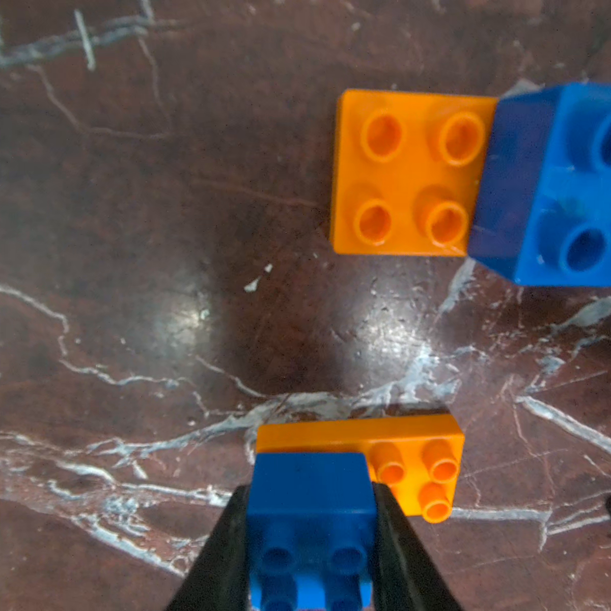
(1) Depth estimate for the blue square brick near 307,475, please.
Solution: Approx. 4 inches.
